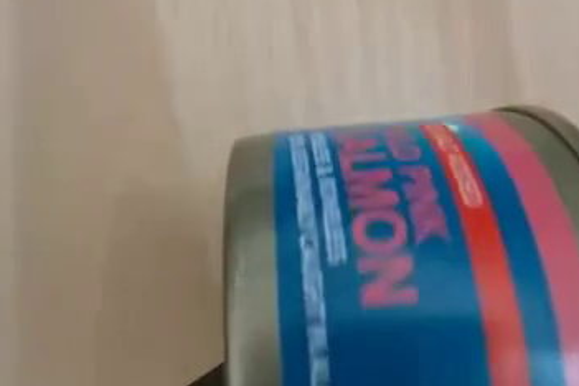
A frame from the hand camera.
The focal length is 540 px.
How do I reposition the tool tip sideways and up or down so it's aimed at the salmon can near 447,338?
A: right: 0 in / up: 1 in B: right: 0 in / down: 1 in
-> A
camera to the salmon can near 447,338 distance pls
A: 1 in B: 2 in
-> B
